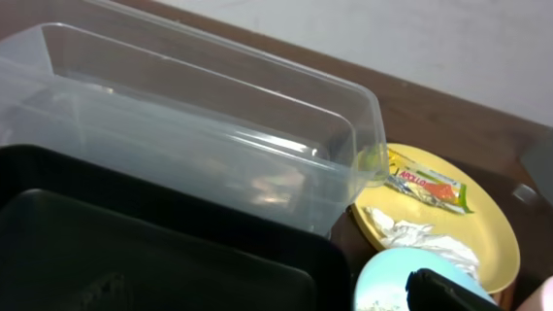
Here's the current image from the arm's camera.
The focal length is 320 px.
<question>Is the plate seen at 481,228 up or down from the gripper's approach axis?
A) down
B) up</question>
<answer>A</answer>
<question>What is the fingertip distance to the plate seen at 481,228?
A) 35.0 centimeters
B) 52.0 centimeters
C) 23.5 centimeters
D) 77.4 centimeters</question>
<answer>A</answer>
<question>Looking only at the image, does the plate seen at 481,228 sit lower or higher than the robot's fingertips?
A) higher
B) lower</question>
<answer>A</answer>
